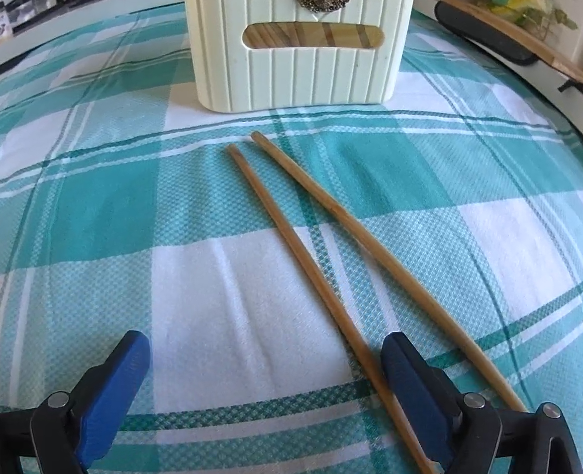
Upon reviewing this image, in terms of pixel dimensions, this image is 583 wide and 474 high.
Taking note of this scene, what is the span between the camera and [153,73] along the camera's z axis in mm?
250

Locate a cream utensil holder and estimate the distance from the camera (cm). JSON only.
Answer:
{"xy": [298, 26], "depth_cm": 16.4}

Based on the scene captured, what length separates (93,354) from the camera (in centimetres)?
10.2

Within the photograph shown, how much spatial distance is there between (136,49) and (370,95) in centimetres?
29.3

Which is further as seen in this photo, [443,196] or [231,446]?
[443,196]

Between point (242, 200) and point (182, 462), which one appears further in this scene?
point (242, 200)

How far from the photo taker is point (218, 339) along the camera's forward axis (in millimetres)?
113

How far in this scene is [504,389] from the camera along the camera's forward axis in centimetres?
10.0

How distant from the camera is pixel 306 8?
154 mm

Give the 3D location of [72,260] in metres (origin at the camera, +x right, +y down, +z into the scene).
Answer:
(-0.109, 0.011, 0.128)

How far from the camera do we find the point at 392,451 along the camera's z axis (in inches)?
3.51

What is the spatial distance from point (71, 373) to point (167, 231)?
0.266ft

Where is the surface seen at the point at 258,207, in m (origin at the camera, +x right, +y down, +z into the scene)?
(-0.016, -0.015, 0.153)

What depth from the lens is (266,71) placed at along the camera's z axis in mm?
185

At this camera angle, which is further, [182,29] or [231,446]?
[182,29]

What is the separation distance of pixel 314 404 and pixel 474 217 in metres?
0.139

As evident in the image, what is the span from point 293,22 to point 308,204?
0.386ft

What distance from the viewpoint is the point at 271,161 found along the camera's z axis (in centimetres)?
17.4
